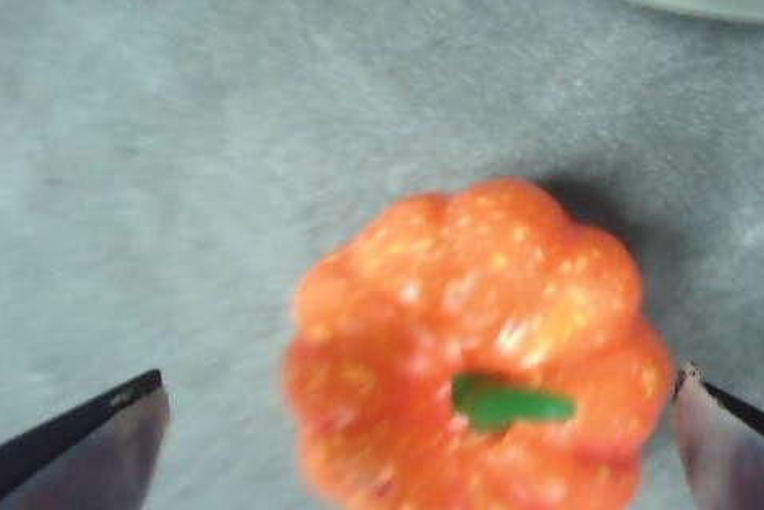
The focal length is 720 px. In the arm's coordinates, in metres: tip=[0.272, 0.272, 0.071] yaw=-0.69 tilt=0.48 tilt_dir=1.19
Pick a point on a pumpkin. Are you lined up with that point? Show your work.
Pumpkin: at (478, 370)
Going straight down, the gripper lands at: (429, 384)
Error right in the picture ≈ 0.010 m
Error up in the picture ≈ 0.003 m
Picture right, in the arm's axes = (cos(yaw), sin(yaw)) = (cos(-0.69), sin(-0.69)) = (0.771, -0.637)
Picture up, in the arm's axes = (-sin(yaw), cos(yaw)) = (0.637, 0.771)
Move = error right × picture right + error up × picture up = 0.010 × (0.771, -0.637) + 0.003 × (0.637, 0.771) = (0.010, -0.004) m
Target = tip + move = (0.272, 0.272) + (0.010, -0.004) = (0.282, 0.268) m
Distance to move = √(0.010² + (-0.004)²) = 0.011 m
Lined up (within 0.02 m)? 0.011 < 0.02, so yes
